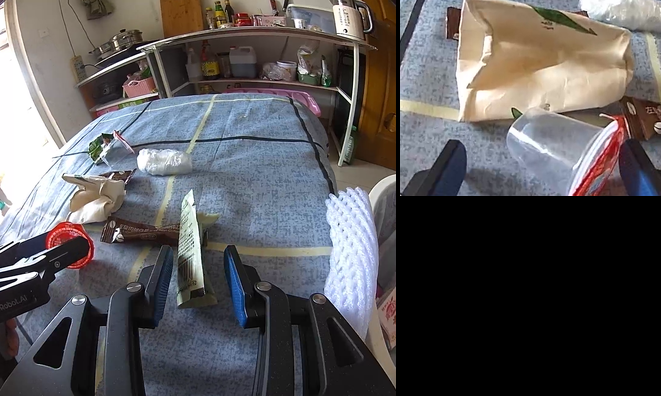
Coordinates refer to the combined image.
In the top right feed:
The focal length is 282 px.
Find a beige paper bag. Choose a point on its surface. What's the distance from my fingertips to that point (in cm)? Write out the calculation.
Where the fingertips would meet: at (540, 144), depth: about 13.1 cm
Beige paper bag: at (541, 63), depth: about 14.7 cm
Forward = object depth - fingertip depth = 14.7 - 13.1 = 1.6 cm
Right of the fingertips: about 0.0 cm
Down from the fingertips: about -3.9 cm
Distance = sqrt(forward^2 + right^2 + down^2) = sqrt(1.6^2 + 0.0^2 + (-3.9)^2) = 4.2 cm
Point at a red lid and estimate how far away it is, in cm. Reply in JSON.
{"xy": [597, 173], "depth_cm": 9.9}
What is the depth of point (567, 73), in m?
0.14
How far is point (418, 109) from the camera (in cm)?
13.6
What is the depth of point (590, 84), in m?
0.14
